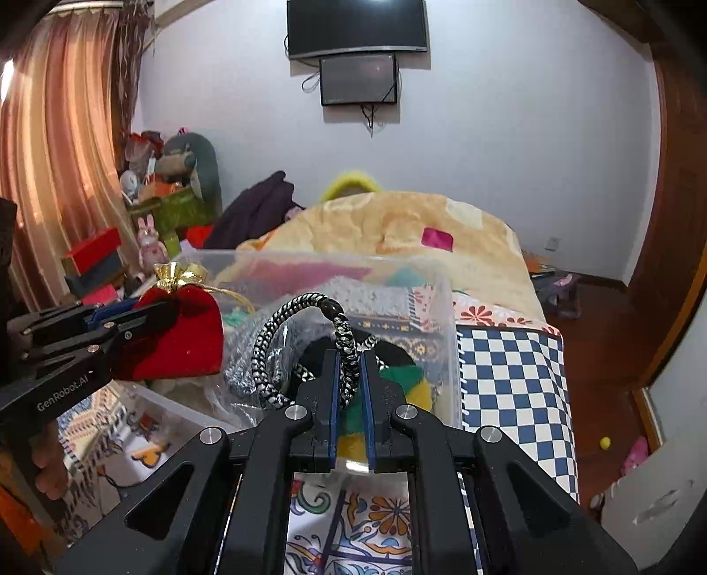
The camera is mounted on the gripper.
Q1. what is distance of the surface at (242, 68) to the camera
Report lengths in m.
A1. roughly 1.14 meters

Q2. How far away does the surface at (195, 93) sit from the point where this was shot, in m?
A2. roughly 1.25 meters

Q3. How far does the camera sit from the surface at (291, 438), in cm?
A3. roughly 7 centimeters

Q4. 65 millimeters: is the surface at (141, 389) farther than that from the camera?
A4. yes

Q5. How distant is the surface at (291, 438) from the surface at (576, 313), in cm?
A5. roughly 166 centimeters

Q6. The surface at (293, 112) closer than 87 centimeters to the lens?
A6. no

